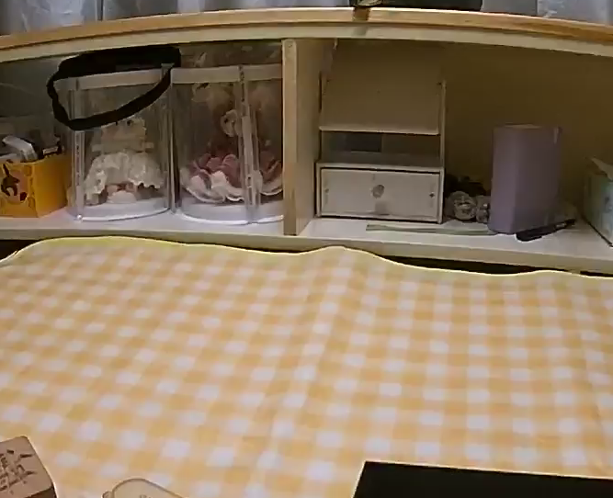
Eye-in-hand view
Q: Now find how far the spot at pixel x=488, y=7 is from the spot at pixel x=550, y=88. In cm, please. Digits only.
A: 16.3
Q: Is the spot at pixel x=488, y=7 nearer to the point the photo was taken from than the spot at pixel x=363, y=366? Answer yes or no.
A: No.
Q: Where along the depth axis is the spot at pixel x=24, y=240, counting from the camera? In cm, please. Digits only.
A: 97.3
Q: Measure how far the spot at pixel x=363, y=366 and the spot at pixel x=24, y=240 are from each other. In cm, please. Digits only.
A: 60.7
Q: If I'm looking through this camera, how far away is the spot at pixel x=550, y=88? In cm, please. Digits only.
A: 95.7
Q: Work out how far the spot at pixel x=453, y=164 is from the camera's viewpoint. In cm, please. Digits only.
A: 98.5
